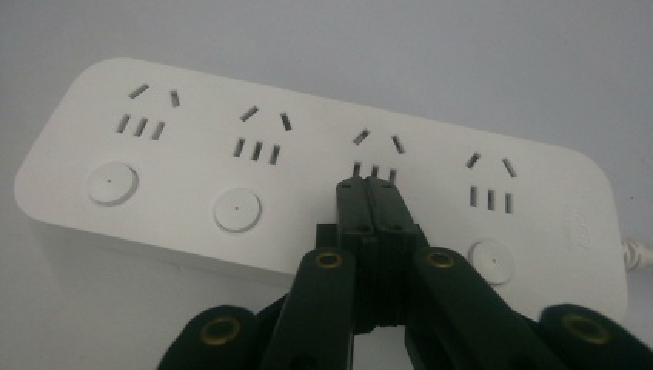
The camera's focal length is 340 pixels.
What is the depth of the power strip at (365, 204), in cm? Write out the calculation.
True size ≈ 20.0 cm
Opposite edges: (40, 137), (621, 257)
Size in the image = √((621 - 40)² + (257 - 137)²) = 593 px
Depth = focal length · true size / size in the image = 340 · 20.0 / 593 = 11.5 cm
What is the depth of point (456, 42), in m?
0.186
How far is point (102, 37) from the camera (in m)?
0.172
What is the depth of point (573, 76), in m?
0.183
